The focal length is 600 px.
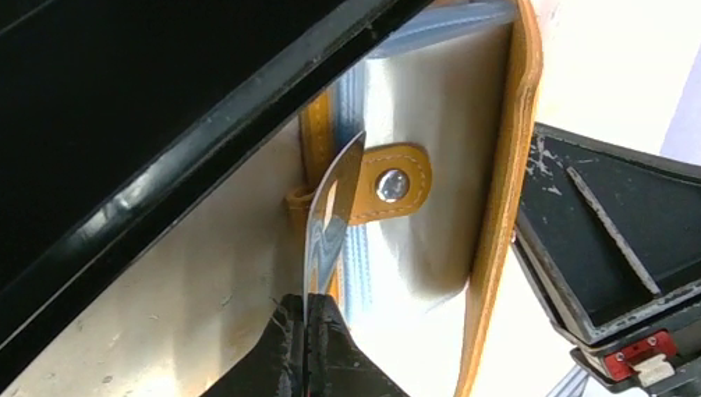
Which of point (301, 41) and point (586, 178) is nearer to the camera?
point (301, 41)

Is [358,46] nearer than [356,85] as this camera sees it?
Yes

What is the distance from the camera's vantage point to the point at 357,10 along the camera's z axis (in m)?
0.081

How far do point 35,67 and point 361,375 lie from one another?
65 millimetres

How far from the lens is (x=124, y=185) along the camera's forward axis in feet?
0.200

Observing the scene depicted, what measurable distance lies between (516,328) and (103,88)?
356 mm

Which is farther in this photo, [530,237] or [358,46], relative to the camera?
[530,237]

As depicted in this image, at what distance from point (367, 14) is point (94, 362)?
3.56 inches

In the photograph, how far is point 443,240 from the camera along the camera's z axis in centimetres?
19.1

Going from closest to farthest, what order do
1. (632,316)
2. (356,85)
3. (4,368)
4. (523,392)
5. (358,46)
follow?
(4,368)
(358,46)
(356,85)
(632,316)
(523,392)

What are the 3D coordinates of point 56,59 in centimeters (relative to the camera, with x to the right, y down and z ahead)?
(-3.9, -1.9, 7.8)

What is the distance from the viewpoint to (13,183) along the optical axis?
63mm

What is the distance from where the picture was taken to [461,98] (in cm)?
16.9

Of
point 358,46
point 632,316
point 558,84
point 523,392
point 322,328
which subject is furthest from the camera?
point 523,392

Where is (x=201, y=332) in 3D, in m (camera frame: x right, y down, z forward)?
(-0.037, 0.033, 0.147)

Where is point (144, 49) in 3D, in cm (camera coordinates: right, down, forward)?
(-2.7, -1.9, 7.7)

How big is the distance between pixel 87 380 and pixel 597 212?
0.506ft

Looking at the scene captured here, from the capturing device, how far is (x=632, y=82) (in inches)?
15.96

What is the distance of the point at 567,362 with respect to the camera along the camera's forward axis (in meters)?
0.593

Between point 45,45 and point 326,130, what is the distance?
77 millimetres

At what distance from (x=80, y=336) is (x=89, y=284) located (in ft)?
0.177

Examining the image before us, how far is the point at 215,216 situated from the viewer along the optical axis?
5.39 inches

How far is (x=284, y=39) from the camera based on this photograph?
0.074m
